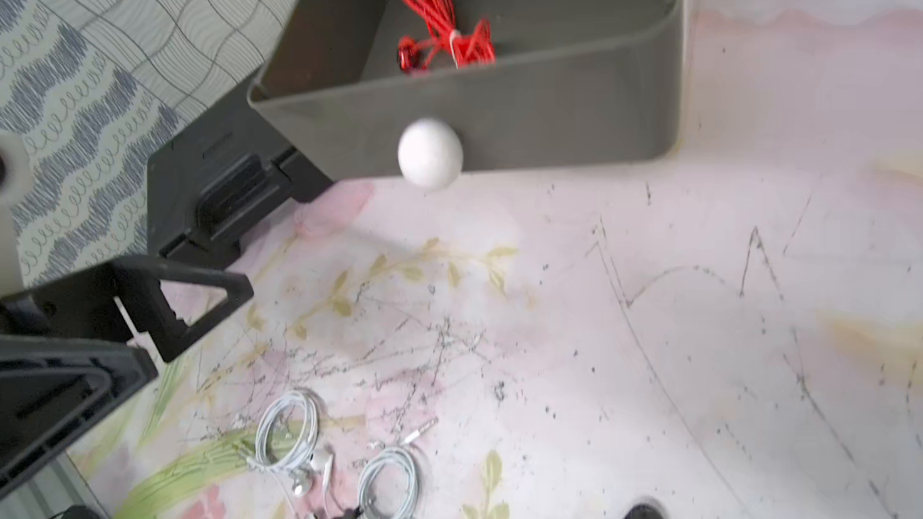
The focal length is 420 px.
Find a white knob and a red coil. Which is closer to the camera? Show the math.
White knob: pixel (429, 143), depth: about 17.9 cm
Red coil: pixel (433, 5), depth: about 24.7 cm
Compare the depths: 17.9 < 24.7
Closer to the camera: white knob
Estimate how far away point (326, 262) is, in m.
0.44
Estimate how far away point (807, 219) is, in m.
0.28
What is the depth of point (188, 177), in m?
0.48
